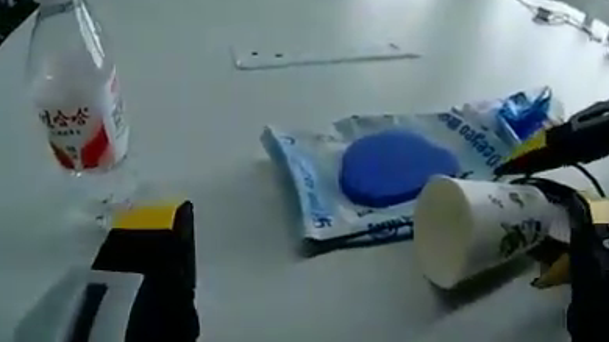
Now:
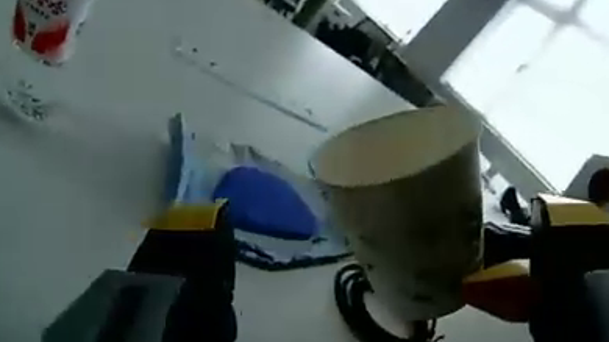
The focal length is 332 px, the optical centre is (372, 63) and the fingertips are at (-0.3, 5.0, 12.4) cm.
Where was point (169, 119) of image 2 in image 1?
[261, 138]
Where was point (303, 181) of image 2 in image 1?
[422, 121]
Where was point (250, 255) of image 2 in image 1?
[401, 230]
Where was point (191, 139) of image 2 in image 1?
[291, 145]
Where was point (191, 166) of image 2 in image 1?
[304, 171]
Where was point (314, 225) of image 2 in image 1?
[453, 161]
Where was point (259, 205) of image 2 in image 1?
[389, 171]
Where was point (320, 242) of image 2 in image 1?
[468, 177]
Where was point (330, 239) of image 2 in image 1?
[475, 169]
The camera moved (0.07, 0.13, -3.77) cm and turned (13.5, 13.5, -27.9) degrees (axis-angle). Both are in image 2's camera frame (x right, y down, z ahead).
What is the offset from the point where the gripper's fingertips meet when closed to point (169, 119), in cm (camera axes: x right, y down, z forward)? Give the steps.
In image 1: (261, 138)
Lens distortion: too large to triangulate
Depth by eye ≈ 25.8 cm
Right of the camera ≈ -18.5 cm
Down from the camera ≈ 5.1 cm
From the fingertips = (right, down, depth) − fingertips = (-18.5, 5.1, 25.8) − (-0.3, 5.0, 12.4) = (-18.2, 0.1, 13.4) cm
Between the fingers? no
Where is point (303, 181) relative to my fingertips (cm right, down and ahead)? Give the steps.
In image 1: (422, 121)
Lens distortion: too large to triangulate
Depth by eye ≈ 35.7 cm
Right of the camera ≈ -7.9 cm
Down from the camera ≈ 13.5 cm
From the fingertips = (right, down, depth) − fingertips = (-7.9, 13.5, 35.7) − (-0.3, 5.0, 12.4) = (-7.6, 8.5, 23.3) cm
Between the fingers? no
